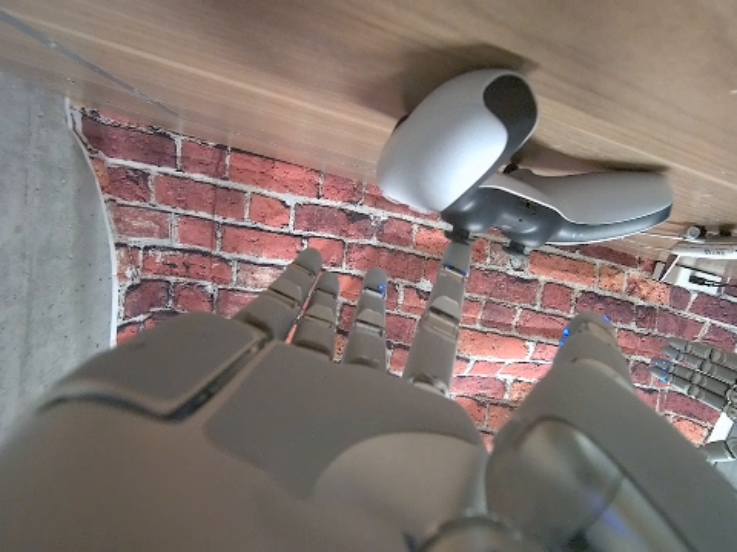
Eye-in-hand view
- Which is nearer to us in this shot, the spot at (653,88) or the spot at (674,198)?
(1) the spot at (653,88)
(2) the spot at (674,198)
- 1
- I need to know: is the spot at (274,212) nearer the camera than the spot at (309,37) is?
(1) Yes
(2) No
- 2
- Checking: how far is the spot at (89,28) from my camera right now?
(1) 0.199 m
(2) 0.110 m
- 1
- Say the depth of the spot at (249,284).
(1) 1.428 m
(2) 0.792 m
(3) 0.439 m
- 2
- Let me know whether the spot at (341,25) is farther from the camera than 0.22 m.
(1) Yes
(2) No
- 2
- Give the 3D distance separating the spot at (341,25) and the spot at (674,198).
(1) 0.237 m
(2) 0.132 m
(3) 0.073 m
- 1
